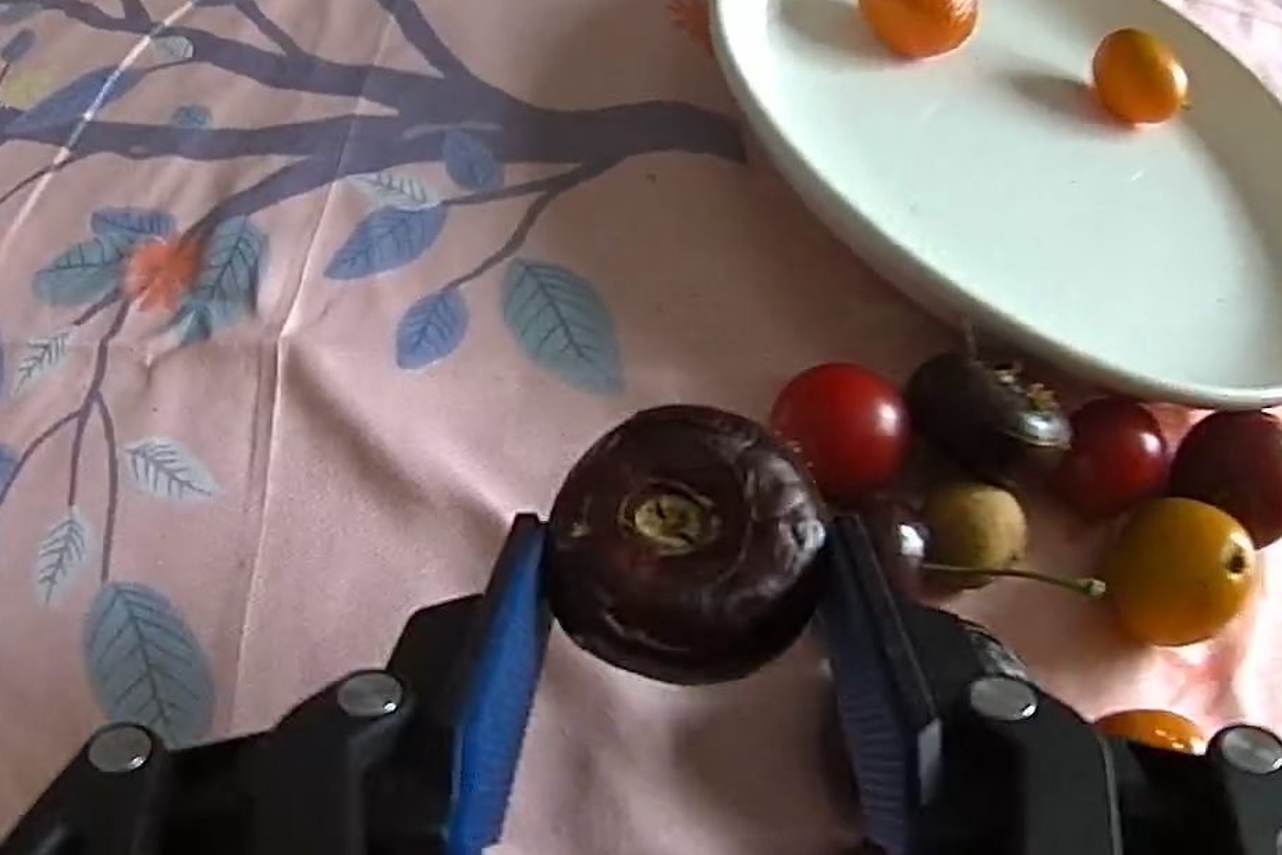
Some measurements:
[request] What's the depth of the white plate in this frame, in centimetres? A rough figure will do. Number only.
[reply] 26
[request] Looking at the picture, what's the actual width of the dark purple fruit, in centimetres? A rough figure will do. Number only.
[reply] 4
[request] How far does the camera sit from the dark purple fruit, in centimetres? A rough figure will do. Number only.
[reply] 11
[request] Give the 3D distance separating the worktop at (155, 493) and the dark purple fruit at (691, 563). Report lengths in centimetres. A rough figure will do. Number only.
[reply] 13
